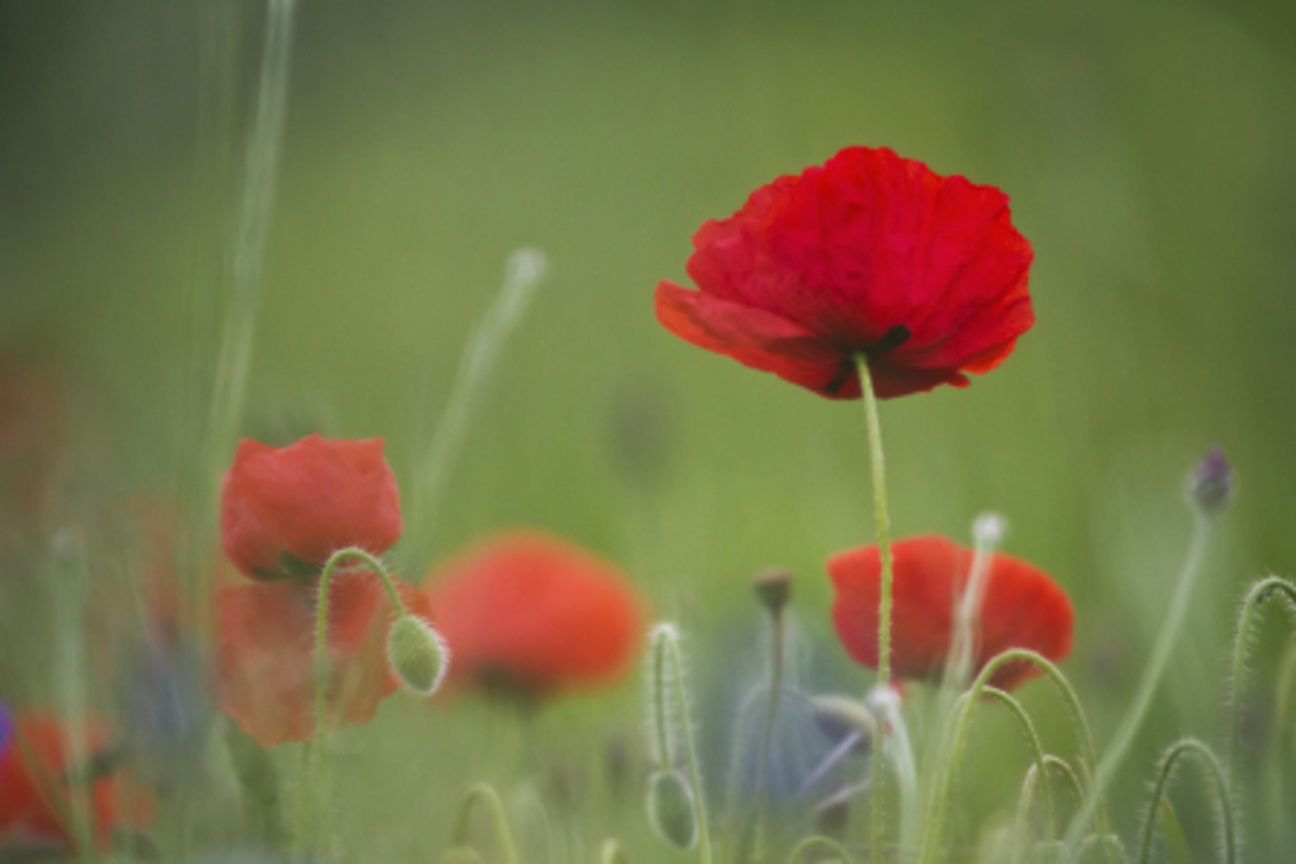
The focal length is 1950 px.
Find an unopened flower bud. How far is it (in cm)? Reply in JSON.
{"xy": [416, 655], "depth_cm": 40.8}
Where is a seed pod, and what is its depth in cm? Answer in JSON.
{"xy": [672, 810], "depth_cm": 40.6}
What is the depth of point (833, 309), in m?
0.423
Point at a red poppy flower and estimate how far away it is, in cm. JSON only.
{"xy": [859, 277], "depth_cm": 42.1}
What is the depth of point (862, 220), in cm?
42.2
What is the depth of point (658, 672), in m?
0.424
